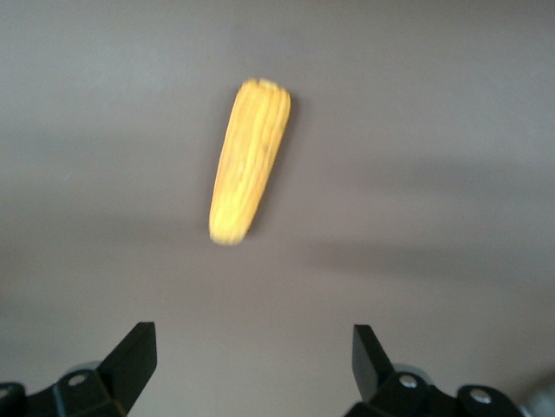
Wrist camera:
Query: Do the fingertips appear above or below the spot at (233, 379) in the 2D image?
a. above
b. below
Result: a
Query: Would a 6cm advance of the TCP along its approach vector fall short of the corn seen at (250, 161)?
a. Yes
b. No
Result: a
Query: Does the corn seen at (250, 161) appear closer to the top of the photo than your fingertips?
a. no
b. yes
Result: b
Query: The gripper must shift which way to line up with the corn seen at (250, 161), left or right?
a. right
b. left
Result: b
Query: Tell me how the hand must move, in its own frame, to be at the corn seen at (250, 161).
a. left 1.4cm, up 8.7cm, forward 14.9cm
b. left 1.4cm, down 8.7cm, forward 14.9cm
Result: a
